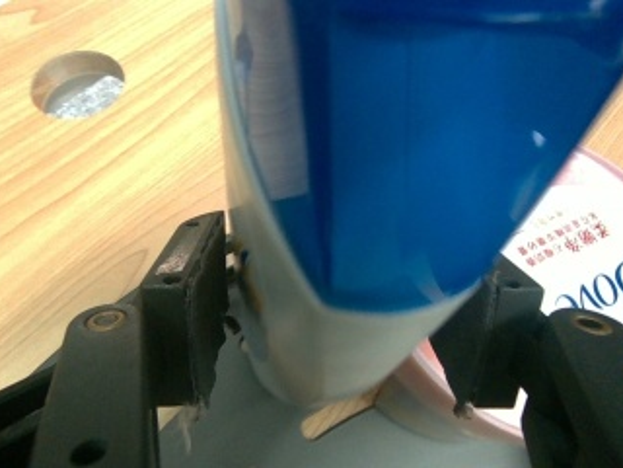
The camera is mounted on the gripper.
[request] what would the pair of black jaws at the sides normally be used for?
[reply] they're used for gripping and holding objects.
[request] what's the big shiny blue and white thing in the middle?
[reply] it looks like a smooth plastic container or bottle.
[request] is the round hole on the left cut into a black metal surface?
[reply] no, it's light wood
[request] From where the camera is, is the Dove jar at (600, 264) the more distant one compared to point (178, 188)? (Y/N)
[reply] N
